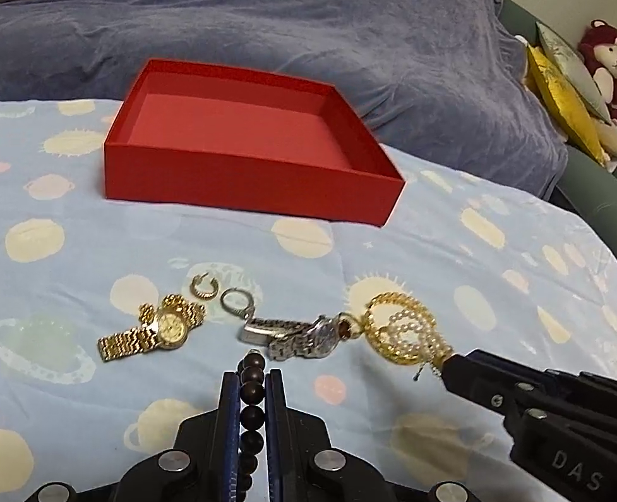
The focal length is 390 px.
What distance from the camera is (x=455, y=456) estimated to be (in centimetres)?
19.9

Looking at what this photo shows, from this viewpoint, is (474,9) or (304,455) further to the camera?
(474,9)

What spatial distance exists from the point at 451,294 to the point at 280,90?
1.078ft

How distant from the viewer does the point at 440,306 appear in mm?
299

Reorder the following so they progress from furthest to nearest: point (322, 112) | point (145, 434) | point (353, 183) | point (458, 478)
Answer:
point (322, 112), point (353, 183), point (458, 478), point (145, 434)

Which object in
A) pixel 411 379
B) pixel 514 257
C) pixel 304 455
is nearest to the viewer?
pixel 304 455

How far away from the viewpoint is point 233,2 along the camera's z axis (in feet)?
3.204

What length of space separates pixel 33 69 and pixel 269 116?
2.048 ft

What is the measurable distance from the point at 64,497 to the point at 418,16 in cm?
151.9

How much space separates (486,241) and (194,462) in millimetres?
408

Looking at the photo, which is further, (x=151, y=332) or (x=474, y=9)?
(x=474, y=9)

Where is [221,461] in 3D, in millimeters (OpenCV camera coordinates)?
(-18, 46, 76)

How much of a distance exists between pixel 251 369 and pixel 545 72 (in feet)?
5.395

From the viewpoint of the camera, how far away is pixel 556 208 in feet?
2.002

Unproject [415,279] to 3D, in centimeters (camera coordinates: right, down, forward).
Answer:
(8.8, 2.2, 31.4)

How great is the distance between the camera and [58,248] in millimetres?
220

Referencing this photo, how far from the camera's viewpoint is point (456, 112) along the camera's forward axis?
95.5 centimetres

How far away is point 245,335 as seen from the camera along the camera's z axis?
0.216 meters

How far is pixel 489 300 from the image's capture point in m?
0.329

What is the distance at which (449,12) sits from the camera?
4.067ft

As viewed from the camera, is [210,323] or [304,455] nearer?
[304,455]

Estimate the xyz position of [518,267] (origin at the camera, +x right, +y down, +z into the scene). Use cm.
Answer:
(23.7, 1.3, 39.5)

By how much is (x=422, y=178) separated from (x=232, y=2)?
892 millimetres
